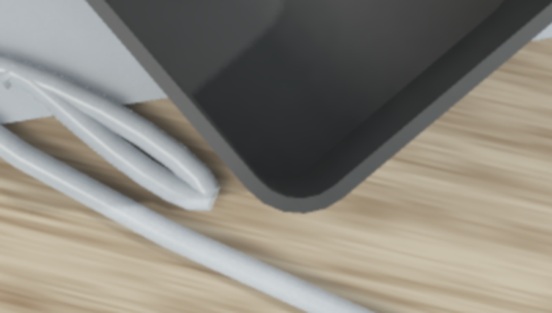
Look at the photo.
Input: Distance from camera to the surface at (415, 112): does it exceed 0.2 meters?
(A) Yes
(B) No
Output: (B) No
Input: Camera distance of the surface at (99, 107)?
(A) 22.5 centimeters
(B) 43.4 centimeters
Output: (A) 22.5 centimeters
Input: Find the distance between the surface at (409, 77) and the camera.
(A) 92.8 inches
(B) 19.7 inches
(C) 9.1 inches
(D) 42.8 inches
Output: (C) 9.1 inches
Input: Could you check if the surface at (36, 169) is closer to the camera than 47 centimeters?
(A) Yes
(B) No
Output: (A) Yes
